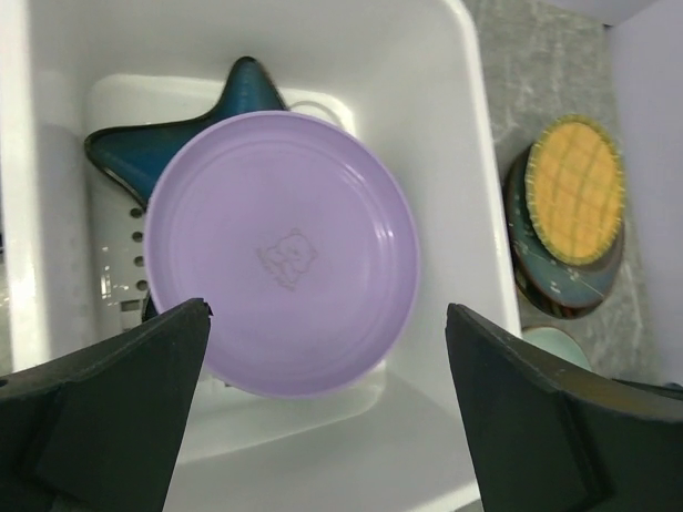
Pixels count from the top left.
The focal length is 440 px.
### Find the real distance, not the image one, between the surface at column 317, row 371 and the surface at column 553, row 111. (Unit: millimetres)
530

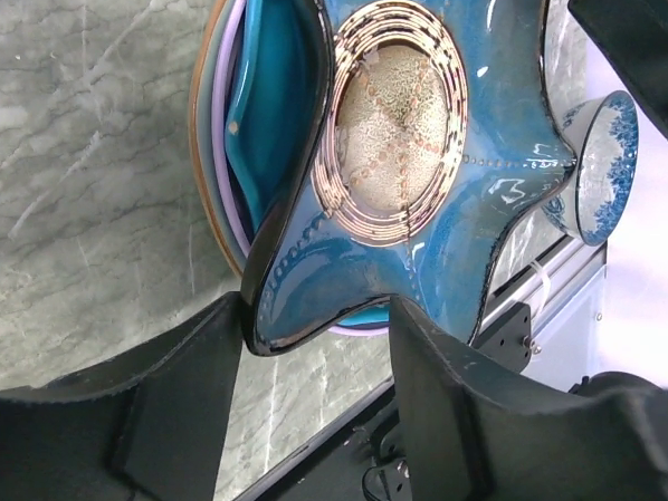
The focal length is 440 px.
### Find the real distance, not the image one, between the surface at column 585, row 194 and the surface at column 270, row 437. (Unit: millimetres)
334

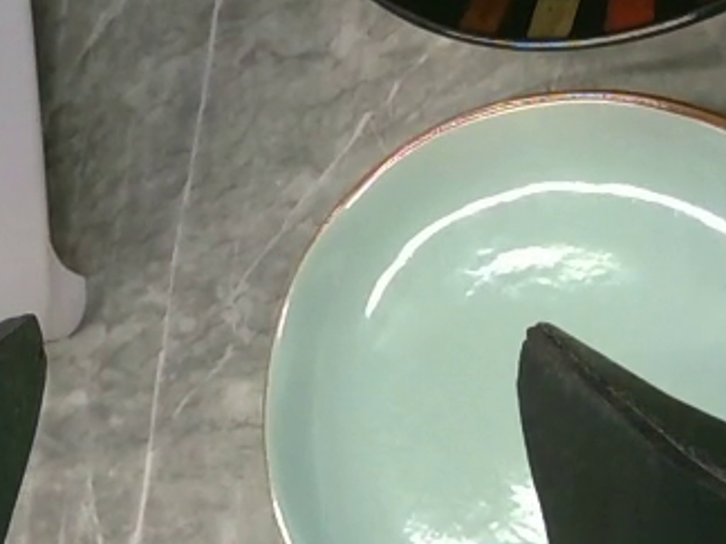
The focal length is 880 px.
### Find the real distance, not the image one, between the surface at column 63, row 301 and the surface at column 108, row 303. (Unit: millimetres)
20

